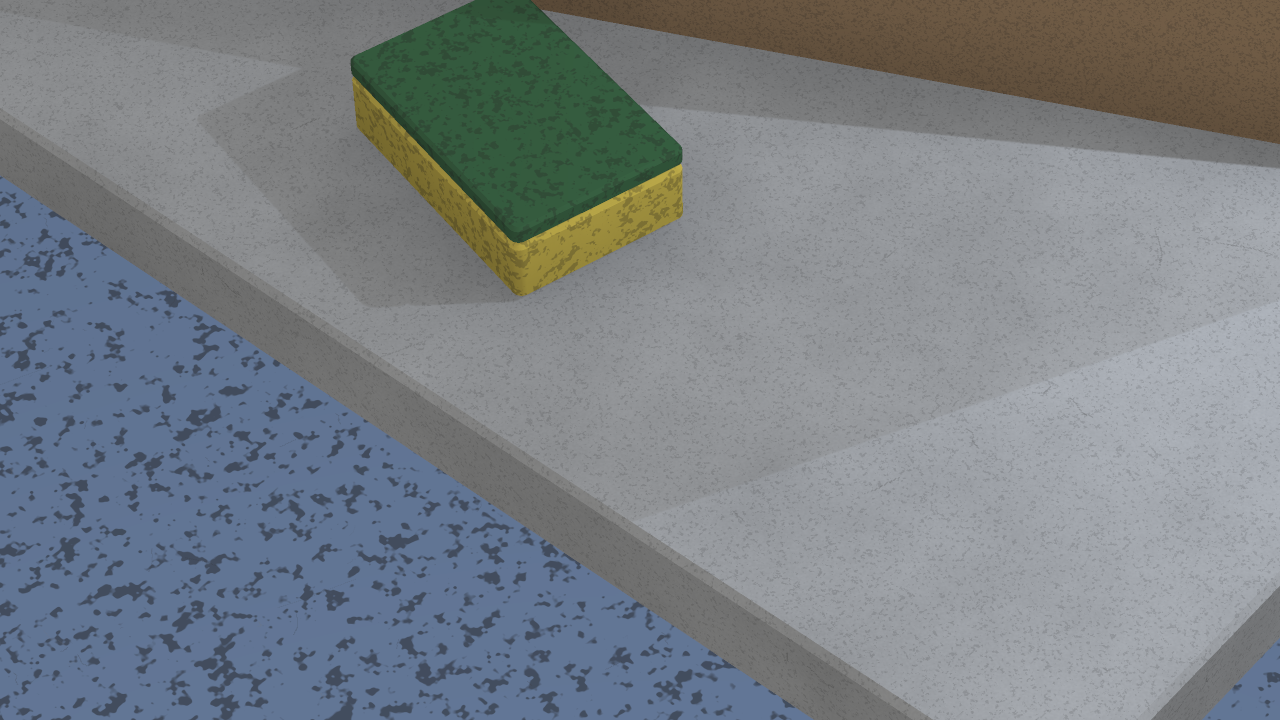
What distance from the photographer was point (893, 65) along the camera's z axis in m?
1.029

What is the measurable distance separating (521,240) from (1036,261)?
0.143m

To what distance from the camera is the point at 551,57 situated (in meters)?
0.997

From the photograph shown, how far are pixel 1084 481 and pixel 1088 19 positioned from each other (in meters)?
0.146

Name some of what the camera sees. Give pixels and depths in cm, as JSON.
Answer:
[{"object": "sponge", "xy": [517, 140], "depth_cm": 97.5}]

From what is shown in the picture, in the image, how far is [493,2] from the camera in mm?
1014

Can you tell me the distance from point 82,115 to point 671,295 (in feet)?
0.605

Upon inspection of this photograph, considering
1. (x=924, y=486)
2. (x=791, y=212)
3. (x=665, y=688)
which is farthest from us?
(x=665, y=688)

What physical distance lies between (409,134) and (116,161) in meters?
0.089

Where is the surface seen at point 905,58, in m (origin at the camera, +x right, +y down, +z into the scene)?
(0.076, -0.087, 1.026)

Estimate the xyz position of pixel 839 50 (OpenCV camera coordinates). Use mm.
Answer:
(58, -89, 1031)

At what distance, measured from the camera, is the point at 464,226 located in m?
0.979

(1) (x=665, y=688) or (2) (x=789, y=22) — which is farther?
(1) (x=665, y=688)

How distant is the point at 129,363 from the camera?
1961 mm

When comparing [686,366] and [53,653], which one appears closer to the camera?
[686,366]

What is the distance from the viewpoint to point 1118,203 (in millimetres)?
993

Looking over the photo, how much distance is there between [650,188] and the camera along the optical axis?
3.192 ft

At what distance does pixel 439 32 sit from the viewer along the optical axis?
1.005 m
